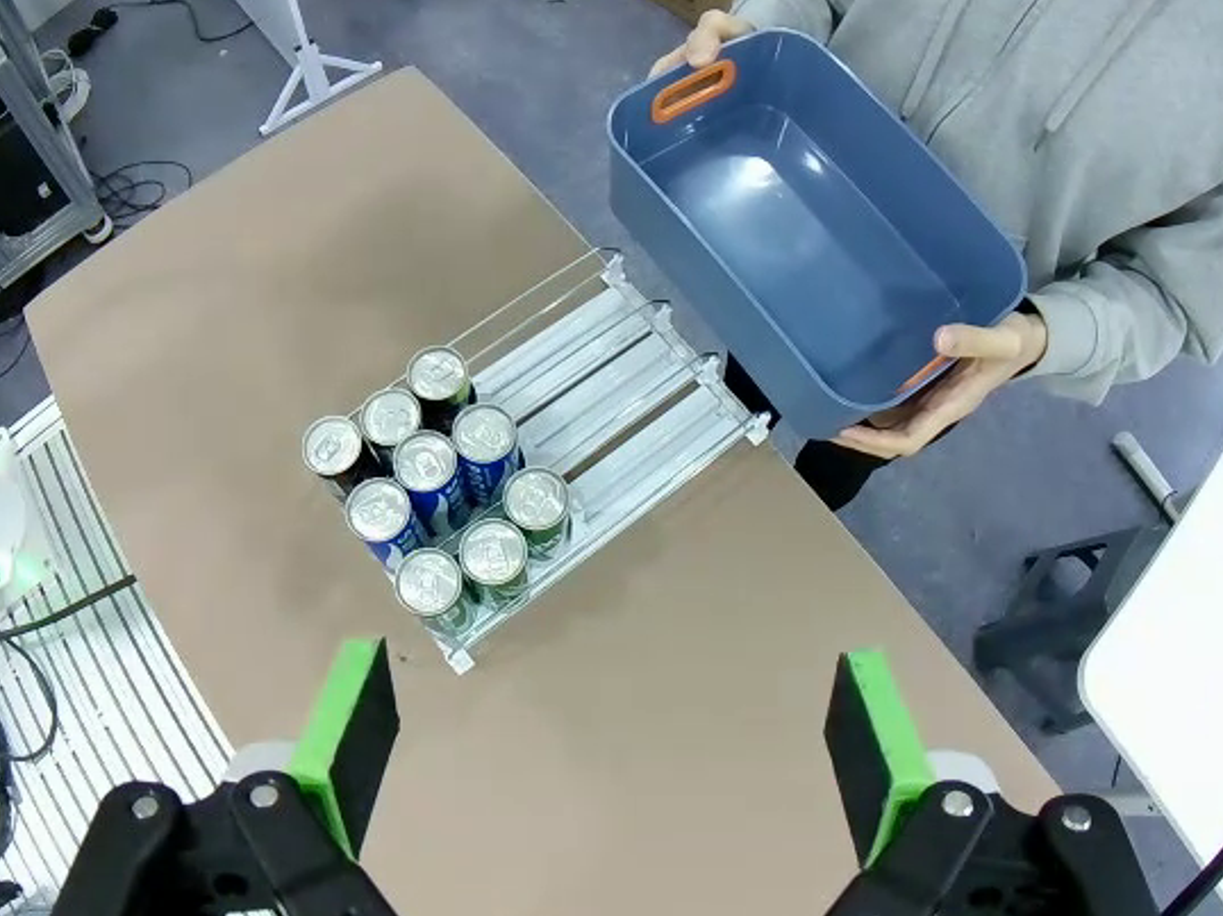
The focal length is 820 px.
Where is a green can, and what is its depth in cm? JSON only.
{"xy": [492, 551], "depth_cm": 61.1}
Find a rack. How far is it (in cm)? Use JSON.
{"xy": [617, 405], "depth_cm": 80.9}
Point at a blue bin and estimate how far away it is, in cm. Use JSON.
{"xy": [814, 232], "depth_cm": 61.7}
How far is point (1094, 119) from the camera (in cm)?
46.6
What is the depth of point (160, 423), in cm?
78.5
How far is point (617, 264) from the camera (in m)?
0.854
